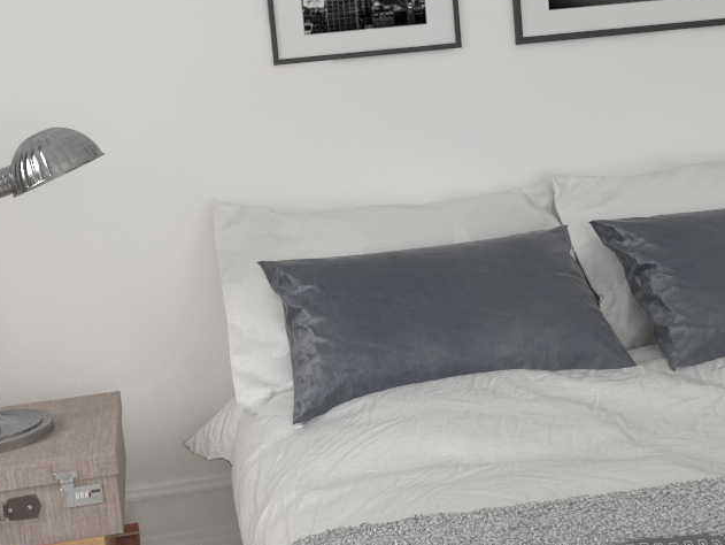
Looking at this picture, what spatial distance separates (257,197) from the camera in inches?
113

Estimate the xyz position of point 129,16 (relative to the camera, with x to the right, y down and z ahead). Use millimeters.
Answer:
(-636, -698, 2726)

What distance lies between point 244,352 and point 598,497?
1.05m

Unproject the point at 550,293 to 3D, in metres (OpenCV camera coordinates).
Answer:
(0.44, 0.05, 2.45)

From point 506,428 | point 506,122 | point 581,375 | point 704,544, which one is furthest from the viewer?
point 506,122

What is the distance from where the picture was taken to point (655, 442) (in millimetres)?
2077

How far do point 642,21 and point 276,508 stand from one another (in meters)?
1.87

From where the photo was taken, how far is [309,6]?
9.26ft

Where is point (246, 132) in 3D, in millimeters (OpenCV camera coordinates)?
(-327, -393, 2841)

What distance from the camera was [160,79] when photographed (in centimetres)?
277

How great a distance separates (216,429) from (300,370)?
1.45 feet

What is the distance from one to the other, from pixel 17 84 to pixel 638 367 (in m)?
1.75

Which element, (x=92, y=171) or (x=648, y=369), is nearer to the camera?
(x=648, y=369)

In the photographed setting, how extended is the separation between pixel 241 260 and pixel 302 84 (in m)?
0.57

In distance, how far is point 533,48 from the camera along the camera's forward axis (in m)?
2.99

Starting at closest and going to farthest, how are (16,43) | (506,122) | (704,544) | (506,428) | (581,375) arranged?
(704,544)
(506,428)
(581,375)
(16,43)
(506,122)

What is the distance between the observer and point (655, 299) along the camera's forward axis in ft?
8.37

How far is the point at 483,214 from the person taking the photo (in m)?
2.77

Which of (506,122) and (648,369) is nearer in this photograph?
(648,369)

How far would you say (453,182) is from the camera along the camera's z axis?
9.82ft

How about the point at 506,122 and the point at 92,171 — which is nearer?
the point at 92,171

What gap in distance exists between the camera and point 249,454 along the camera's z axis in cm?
229

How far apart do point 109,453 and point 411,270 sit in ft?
2.70
